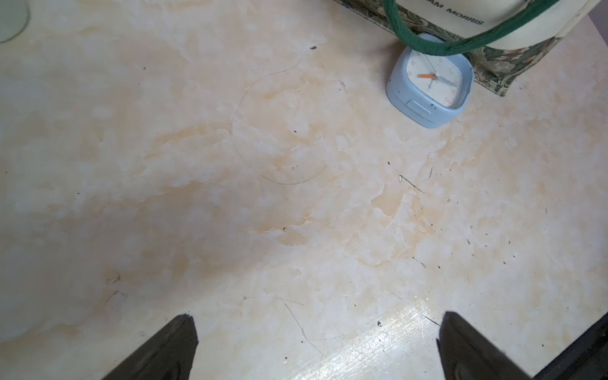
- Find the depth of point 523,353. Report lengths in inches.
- approx. 10.6 in
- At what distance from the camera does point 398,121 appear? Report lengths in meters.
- approx. 0.305 m
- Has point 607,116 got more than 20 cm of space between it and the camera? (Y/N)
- Y
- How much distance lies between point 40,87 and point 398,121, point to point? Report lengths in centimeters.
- approx. 35.6 cm
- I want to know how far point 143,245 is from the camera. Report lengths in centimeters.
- approx. 22.1 cm
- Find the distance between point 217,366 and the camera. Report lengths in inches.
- approx. 8.3 in
